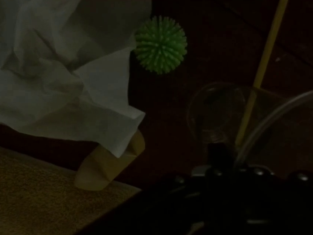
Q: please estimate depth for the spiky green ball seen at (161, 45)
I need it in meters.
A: around 0.186 m
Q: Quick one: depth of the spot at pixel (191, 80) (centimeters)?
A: around 23.1 cm
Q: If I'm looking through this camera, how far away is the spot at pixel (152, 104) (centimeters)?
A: around 23.4 cm
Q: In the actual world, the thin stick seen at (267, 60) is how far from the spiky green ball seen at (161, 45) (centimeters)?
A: around 10.6 cm
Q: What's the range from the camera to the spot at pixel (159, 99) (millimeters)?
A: around 233 mm
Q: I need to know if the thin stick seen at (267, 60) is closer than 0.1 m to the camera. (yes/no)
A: no
